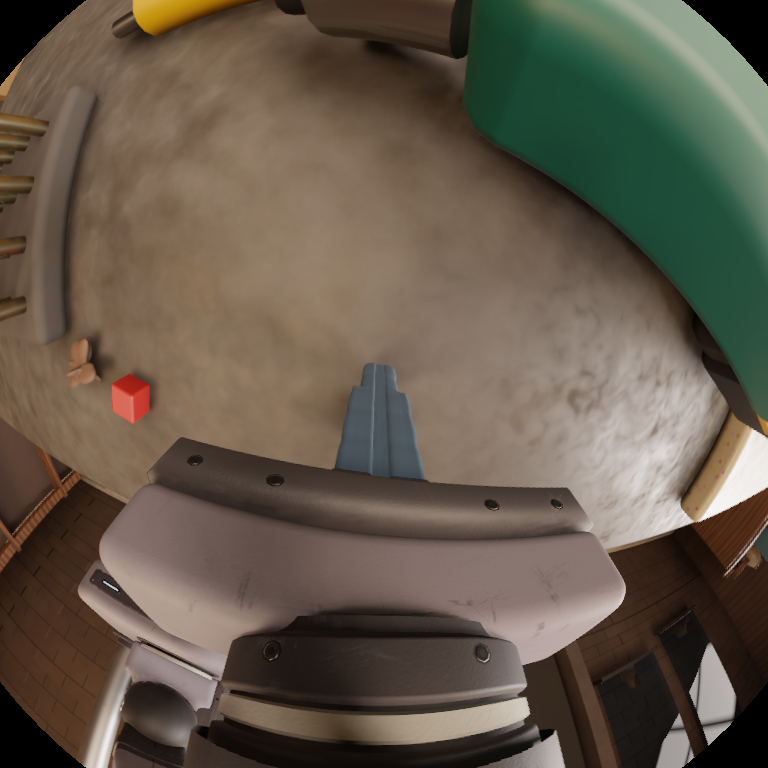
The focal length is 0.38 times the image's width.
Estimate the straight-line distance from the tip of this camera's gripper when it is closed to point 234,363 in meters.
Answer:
0.118

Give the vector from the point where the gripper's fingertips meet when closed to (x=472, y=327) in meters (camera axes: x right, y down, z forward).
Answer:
(0.071, -0.039, 0.001)

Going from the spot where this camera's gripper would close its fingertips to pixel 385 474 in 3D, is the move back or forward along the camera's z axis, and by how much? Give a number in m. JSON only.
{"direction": "back", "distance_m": 0.112}

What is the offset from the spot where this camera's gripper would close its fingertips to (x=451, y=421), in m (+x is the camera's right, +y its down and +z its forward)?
(0.061, 0.034, 0.031)

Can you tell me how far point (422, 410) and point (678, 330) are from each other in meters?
0.311

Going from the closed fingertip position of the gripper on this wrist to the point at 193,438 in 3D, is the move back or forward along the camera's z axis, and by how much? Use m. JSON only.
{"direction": "forward", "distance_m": 0.037}

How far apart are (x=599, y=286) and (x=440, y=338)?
15.2 cm

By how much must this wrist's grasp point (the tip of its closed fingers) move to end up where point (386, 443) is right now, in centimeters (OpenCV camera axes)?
(0.6, 2.6, -9.4)

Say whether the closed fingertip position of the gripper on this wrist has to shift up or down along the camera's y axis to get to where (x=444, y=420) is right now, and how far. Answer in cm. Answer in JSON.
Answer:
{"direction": "down", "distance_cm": 3.3}

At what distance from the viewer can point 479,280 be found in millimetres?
195

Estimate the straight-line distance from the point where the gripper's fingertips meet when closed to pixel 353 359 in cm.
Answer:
2.5

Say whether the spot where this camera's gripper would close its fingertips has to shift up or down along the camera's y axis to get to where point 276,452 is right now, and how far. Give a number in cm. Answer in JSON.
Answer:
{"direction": "down", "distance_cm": 6.5}

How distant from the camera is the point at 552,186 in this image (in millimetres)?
164

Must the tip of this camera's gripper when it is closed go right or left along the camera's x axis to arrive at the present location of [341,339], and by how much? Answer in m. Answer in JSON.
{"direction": "left", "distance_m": 0.026}

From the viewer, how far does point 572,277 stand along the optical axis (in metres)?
0.192

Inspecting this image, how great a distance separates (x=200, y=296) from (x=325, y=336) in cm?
11.0

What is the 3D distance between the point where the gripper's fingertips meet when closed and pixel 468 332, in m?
0.077

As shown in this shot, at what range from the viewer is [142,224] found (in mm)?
165

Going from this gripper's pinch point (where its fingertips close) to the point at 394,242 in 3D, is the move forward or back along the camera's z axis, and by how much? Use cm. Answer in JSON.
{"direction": "back", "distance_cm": 2.3}

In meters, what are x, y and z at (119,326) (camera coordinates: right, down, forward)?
(-0.257, -0.056, 0.199)
